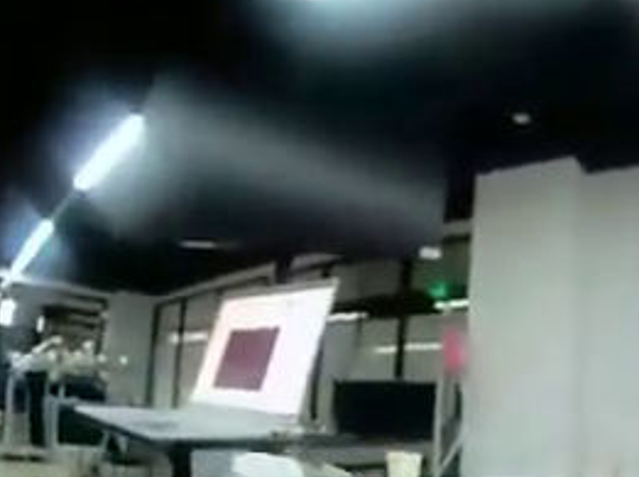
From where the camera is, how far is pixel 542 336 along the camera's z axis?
2706 mm

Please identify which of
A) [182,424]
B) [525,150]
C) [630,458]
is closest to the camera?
[182,424]

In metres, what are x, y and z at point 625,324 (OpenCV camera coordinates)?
(1.719, 0.449, 2.539)

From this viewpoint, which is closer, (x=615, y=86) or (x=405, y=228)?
(x=405, y=228)

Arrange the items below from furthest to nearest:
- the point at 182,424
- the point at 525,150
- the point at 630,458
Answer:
the point at 525,150
the point at 630,458
the point at 182,424

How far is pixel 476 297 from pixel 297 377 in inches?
99.32

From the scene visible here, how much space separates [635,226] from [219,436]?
2.877 m

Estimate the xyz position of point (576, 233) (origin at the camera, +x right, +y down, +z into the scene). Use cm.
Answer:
(149.9, -6.7, 280.8)

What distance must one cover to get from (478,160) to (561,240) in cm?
87.2

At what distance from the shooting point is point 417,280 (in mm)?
4224

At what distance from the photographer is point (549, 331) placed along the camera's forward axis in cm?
268.3

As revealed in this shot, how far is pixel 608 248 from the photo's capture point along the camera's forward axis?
274.7 cm

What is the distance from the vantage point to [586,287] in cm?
276.0

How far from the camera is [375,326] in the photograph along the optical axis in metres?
4.384

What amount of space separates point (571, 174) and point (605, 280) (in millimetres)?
696

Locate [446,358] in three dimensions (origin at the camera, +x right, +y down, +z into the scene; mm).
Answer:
(754, 715, 2963)

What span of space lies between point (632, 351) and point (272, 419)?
251.4 cm

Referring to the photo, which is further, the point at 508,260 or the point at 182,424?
the point at 508,260

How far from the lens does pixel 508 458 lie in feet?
8.522

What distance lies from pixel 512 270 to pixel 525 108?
0.990m

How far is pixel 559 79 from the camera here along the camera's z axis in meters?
2.525

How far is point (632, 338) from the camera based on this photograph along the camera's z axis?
2.482 meters
